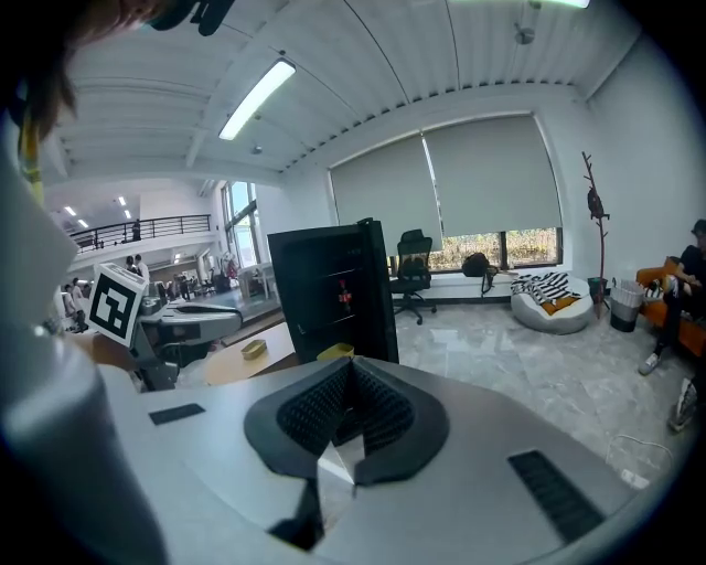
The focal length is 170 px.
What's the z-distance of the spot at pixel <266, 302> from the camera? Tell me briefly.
Looking through the camera, the spot at pixel <266, 302> is about 340.2 cm away.
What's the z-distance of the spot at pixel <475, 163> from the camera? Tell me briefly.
Looking through the camera, the spot at pixel <475, 163> is about 169.5 cm away.
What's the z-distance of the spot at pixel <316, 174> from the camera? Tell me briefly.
Looking through the camera, the spot at pixel <316, 174> is about 285.3 cm away.
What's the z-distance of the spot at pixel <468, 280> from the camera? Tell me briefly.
Looking through the camera, the spot at pixel <468, 280> is about 199.8 cm away.
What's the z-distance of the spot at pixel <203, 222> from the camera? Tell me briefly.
Looking through the camera, the spot at pixel <203, 222> is about 513.8 cm away.
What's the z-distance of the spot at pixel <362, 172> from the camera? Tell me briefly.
Looking through the camera, the spot at pixel <362, 172> is about 254.1 cm away.
